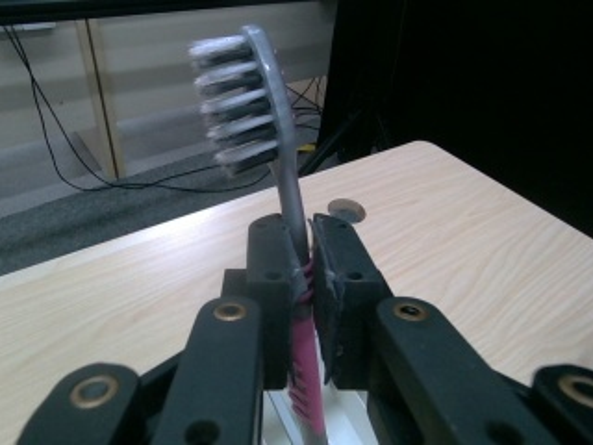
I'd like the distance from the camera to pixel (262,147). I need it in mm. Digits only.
91
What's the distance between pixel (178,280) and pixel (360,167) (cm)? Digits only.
33
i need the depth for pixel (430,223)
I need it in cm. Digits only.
53
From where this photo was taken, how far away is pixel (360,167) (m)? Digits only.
0.61
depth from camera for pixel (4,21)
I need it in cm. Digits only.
74
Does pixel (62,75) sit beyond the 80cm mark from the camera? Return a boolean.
True
